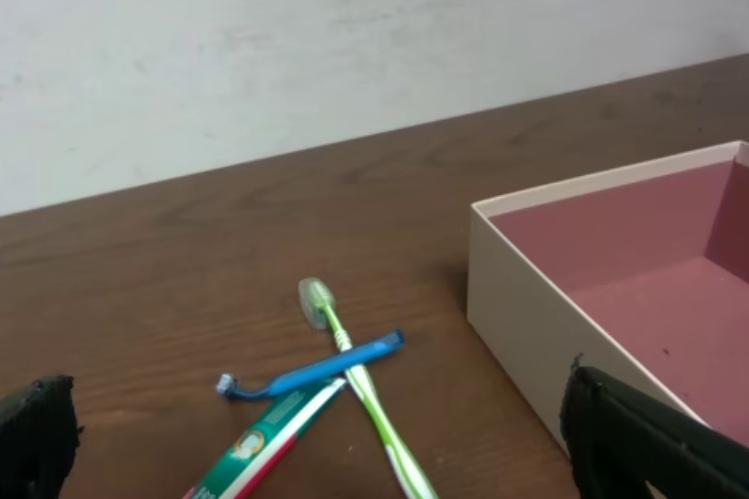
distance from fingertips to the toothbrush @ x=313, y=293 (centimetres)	27
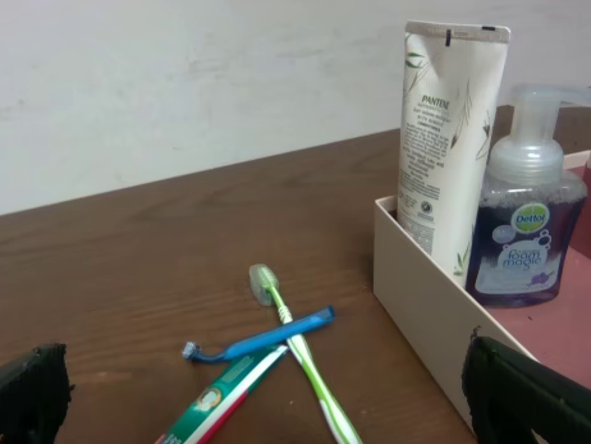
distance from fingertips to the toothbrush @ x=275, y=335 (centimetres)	23
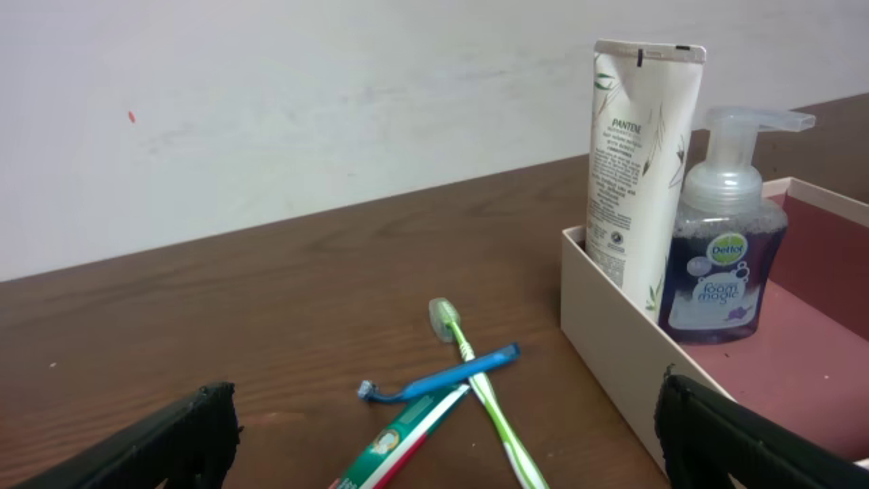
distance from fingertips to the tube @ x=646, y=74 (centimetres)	21
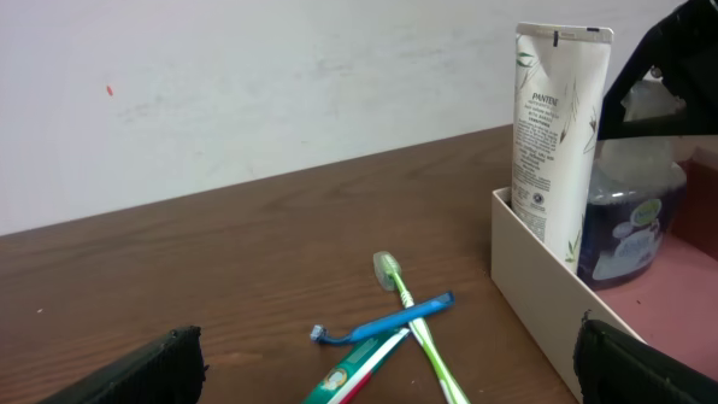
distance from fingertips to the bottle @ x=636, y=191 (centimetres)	26
